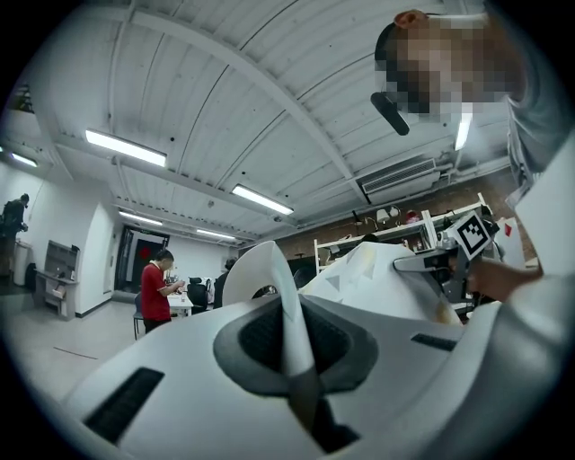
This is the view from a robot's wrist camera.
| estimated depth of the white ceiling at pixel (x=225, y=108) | 1.093 m |
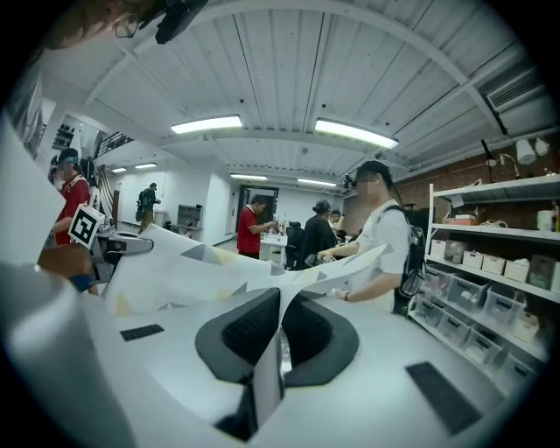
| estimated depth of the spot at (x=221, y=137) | 2.192 m |
